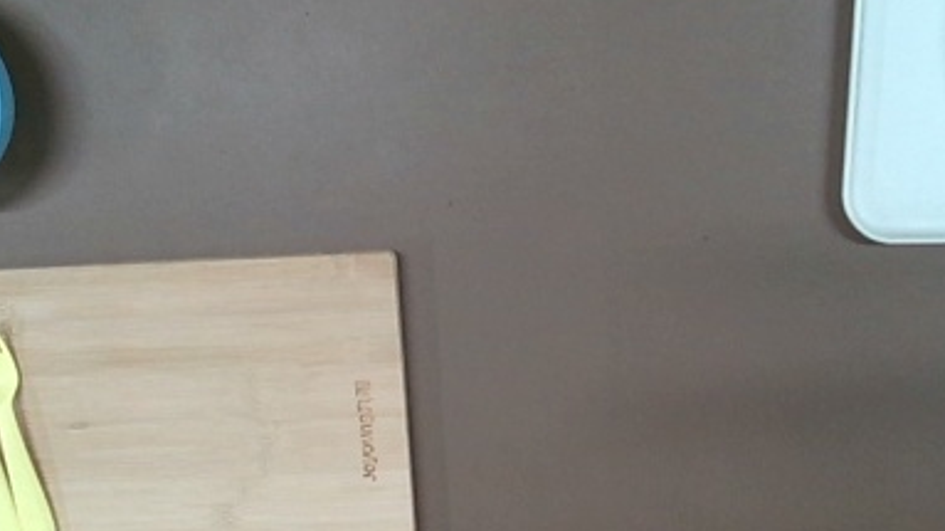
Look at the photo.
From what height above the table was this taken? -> approximately 62.9 centimetres
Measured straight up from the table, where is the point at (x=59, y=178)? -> approximately 0.0 centimetres
